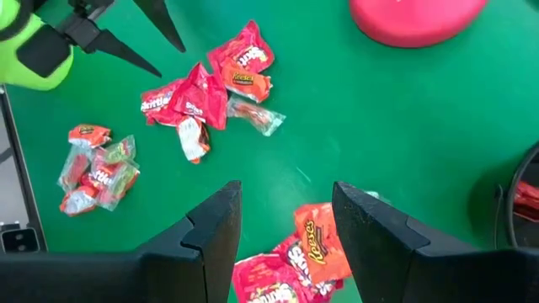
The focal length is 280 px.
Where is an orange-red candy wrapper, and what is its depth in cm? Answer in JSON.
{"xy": [313, 215], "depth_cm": 29.4}
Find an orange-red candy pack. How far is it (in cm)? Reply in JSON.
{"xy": [246, 82], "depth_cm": 34.0}
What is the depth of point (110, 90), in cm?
43.9
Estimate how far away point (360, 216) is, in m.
0.080
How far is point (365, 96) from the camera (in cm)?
31.5
